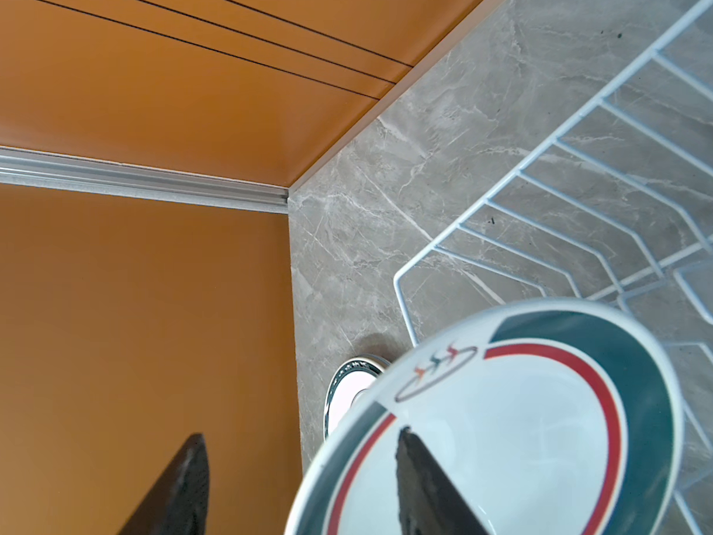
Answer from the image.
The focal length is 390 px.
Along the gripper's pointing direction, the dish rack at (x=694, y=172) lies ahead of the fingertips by 0.171m.
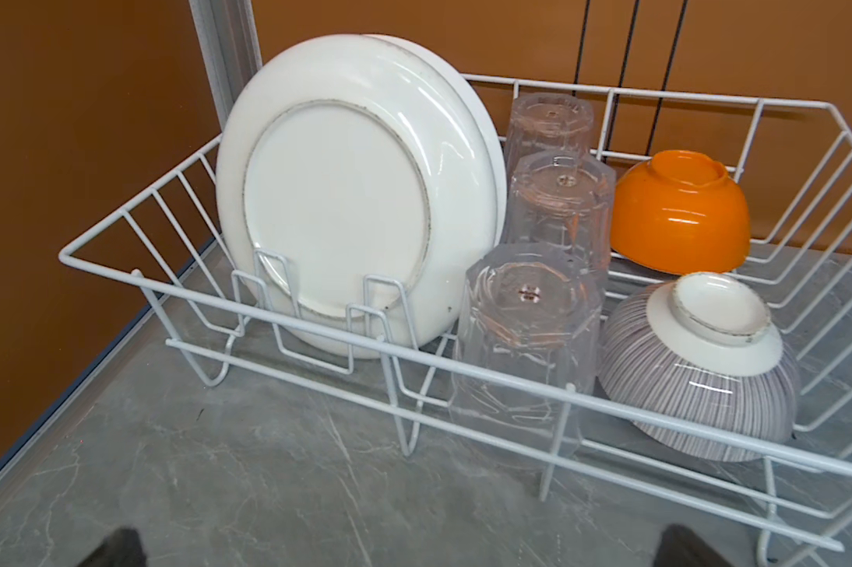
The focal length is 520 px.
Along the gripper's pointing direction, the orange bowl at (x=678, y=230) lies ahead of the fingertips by 0.298m.
